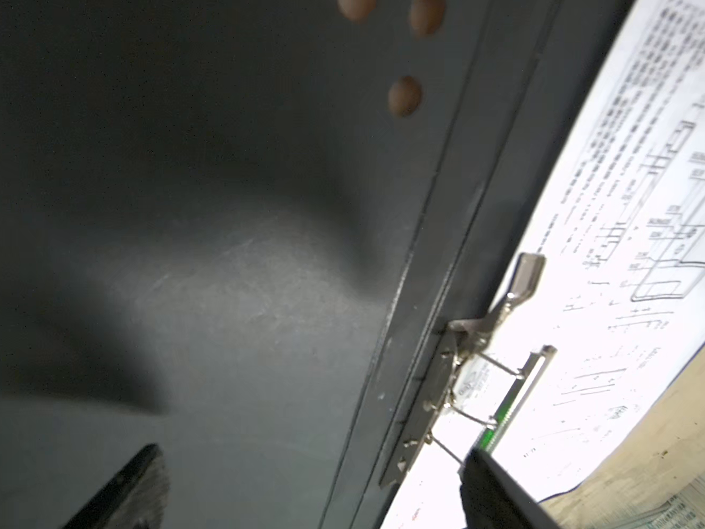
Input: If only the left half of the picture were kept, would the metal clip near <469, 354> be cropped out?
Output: Yes
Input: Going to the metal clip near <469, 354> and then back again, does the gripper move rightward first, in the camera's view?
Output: Yes
